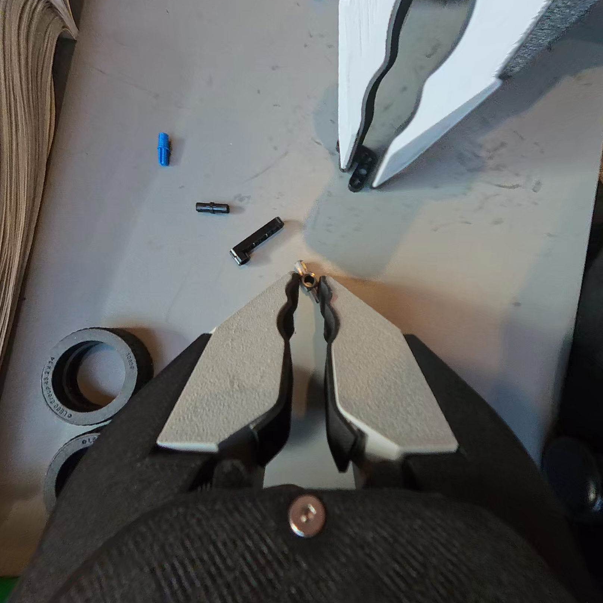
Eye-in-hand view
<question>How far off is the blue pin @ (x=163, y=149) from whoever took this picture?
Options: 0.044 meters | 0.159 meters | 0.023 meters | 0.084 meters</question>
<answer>0.159 meters</answer>
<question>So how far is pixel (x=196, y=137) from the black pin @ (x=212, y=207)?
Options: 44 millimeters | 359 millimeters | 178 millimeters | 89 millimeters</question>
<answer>44 millimeters</answer>
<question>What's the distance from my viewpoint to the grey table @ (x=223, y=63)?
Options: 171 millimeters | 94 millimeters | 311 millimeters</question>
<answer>171 millimeters</answer>
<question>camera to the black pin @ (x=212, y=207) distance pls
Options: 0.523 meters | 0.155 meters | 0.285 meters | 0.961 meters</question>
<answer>0.155 meters</answer>
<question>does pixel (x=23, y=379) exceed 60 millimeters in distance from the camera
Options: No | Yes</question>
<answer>Yes</answer>
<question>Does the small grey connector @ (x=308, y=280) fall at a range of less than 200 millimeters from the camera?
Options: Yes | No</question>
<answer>Yes</answer>
